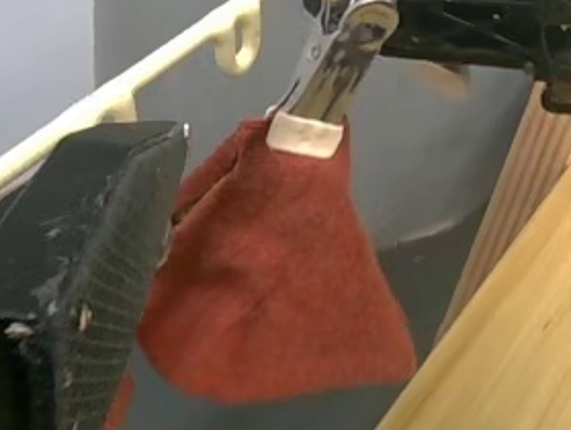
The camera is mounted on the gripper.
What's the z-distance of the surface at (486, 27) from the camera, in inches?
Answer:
Estimated at 8 in.
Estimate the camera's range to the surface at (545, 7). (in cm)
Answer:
Roughly 18 cm from the viewpoint.
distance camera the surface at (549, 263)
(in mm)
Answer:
Close to 499 mm.
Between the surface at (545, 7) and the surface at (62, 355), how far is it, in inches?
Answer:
roughly 6 in
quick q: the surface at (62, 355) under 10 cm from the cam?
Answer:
Yep.
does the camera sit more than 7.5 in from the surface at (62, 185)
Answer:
Nope.
